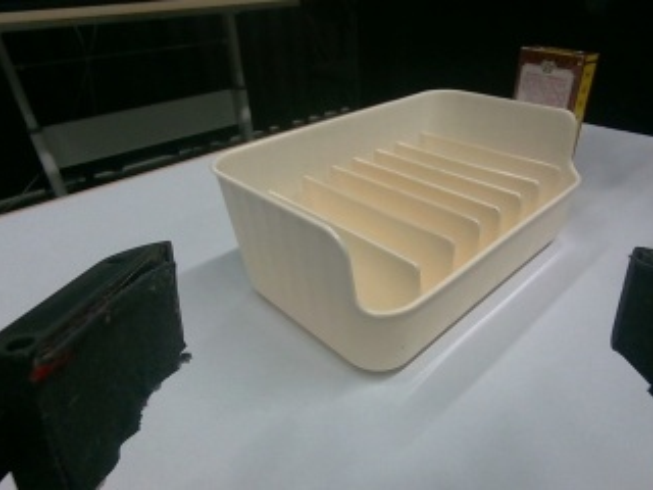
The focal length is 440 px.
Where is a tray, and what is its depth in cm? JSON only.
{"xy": [403, 235], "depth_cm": 25.4}
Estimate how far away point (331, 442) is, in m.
0.206
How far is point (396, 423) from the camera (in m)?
0.213
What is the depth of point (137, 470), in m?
0.196
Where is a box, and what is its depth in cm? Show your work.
Pixel: (554, 78)
Endpoints: (519, 71), (590, 89)
Size in pixels = √((590 − 519)² + (89 − 71)²) = 73 px
Actual size ≈ 6.4 cm
Distance from the camera = focal length × actual size ÷ size in pixels = 440 × 6.4 ÷ 73 = 38.6 cm
